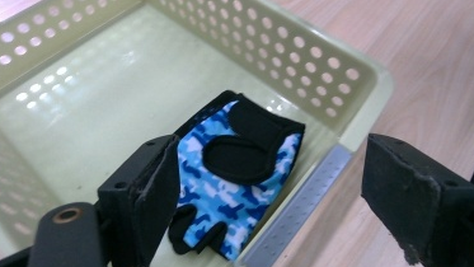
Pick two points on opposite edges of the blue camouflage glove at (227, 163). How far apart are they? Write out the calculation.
Physical size ≈ 12.1 cm
Opposite edges: (183, 253), (256, 104)
Size in the image = √((256 - 183)² + (253 - 104)²) = 166 px
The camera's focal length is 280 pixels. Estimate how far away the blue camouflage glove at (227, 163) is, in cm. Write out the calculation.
Distance from the camera = focal length × physical size / size in the image = 280 × 12.1 / 166 = 20.4 cm
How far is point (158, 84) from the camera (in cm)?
26.4
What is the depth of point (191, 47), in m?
0.29
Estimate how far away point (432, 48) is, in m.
0.29
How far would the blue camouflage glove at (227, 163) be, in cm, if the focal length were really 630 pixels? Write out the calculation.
Distance from the camera = focal length × physical size / size in the image = 630 × 12.1 / 166 = 45.9 cm
